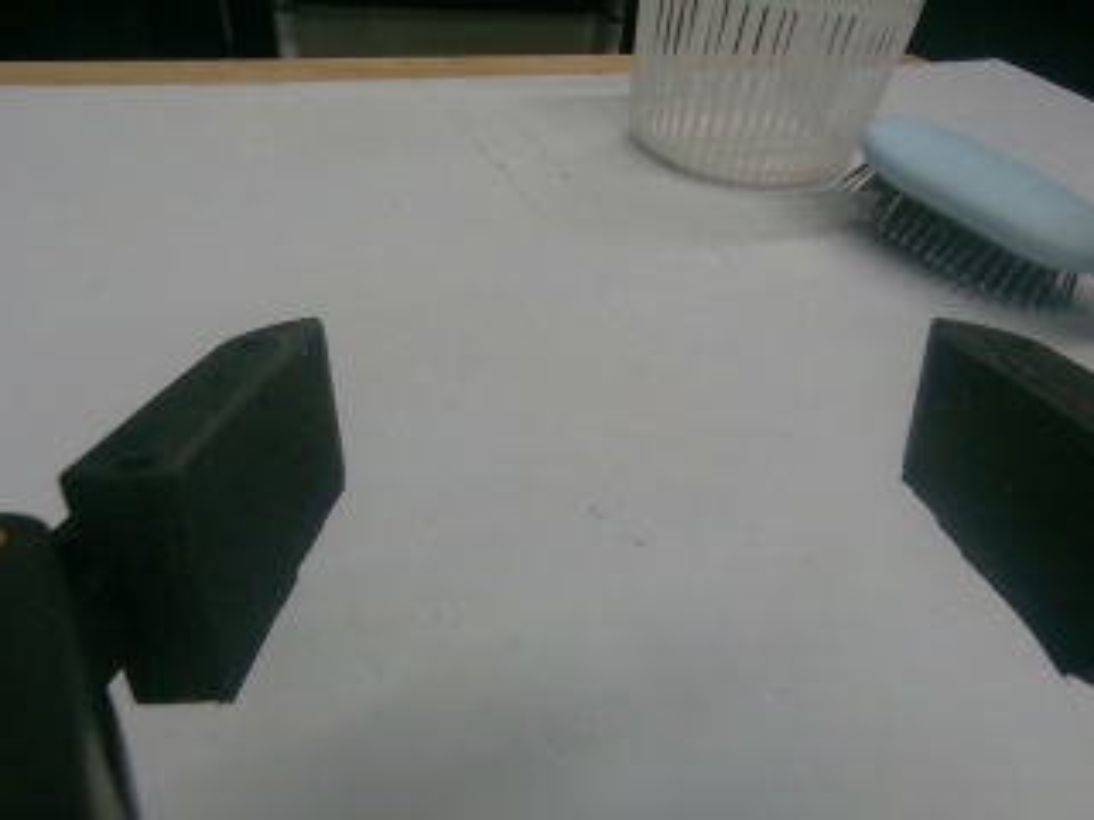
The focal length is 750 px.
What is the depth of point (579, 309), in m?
0.266
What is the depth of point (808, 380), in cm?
25.3
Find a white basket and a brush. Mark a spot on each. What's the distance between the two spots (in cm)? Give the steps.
White basket: pixel (760, 76), depth ≈ 32.9 cm
Brush: pixel (1003, 230), depth ≈ 30.0 cm
Gap in the image plane ≈ 11.9 cm
Depth gap = 32.9 - 30.0 = 2.9 cm
Distance = sqrt(gap in the image plane^2 + depth gap^2) = sqrt(11.9^2 + 2.9^2) = 12.2 cm
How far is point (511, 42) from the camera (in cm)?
177.1
